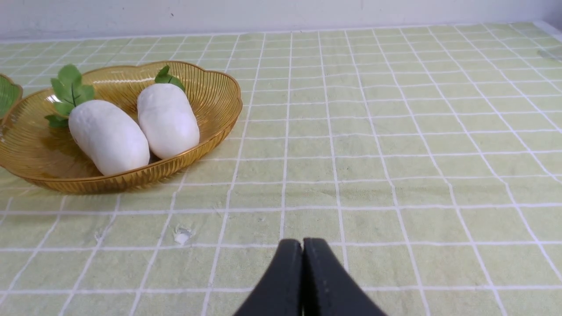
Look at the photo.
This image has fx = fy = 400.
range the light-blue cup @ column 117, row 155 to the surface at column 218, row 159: Not found.
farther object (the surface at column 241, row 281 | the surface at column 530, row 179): The surface at column 530, row 179.
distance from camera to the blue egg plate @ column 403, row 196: Blue egg plate not found.
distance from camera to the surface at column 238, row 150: 43.0 centimetres.
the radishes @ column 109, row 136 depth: 36.4 centimetres.
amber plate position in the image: column 219, row 94
